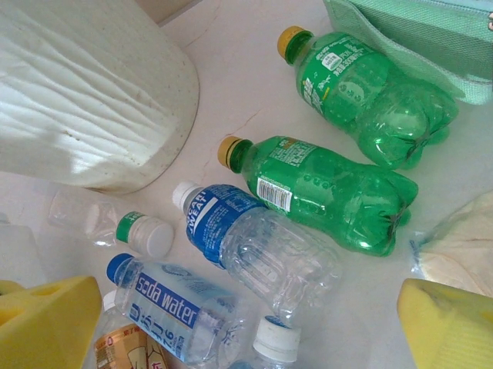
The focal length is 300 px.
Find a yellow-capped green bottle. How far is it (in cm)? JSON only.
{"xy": [357, 203], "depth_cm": 18.7}
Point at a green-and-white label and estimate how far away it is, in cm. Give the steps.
Position in the image: (124, 227)
Edge pixels: (118, 239), (136, 211)
Apparent size = √((136 - 118)² + (239 - 211)²) = 33 px
Physical size ≈ 3.4 cm
Distance = focal length × physical size / apparent size = 300 × 3.4 / 33 = 30.9 cm
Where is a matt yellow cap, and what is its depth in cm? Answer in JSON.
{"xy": [290, 32], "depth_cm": 26.6}
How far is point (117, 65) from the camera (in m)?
0.267
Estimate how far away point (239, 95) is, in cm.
33.9
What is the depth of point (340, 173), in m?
0.198
